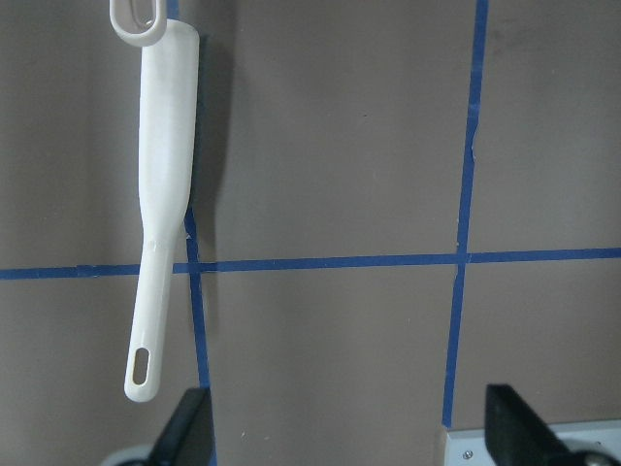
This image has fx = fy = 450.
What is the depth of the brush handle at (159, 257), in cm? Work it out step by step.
True size: about 27.5 cm
Endpoints: (152, 397), (172, 21)
Apparent size = sqrt((172 - 152)^2 + (397 - 21)^2) = 377 px
Distance = focal length * true size / apparent size = 450 * 27.5 / 377 = 32.8 cm
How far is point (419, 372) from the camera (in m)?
0.446
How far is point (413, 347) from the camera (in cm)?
43.8
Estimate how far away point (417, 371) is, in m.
0.446
